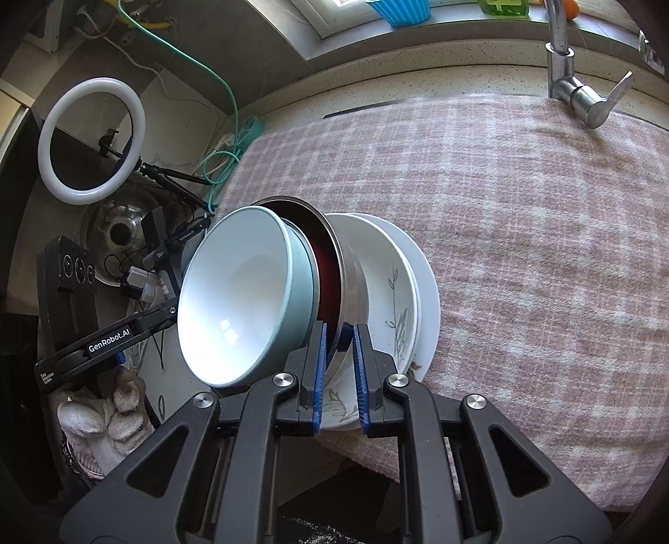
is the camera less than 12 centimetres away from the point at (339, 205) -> No
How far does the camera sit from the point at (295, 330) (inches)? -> The depth is 4.7 inches.
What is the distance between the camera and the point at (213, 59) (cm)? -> Approximately 41.4 centimetres.
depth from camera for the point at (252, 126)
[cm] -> Around 53.6 centimetres.
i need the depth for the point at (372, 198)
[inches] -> That's 10.6 inches.
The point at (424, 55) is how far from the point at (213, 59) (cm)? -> That's roughly 47.4 centimetres.
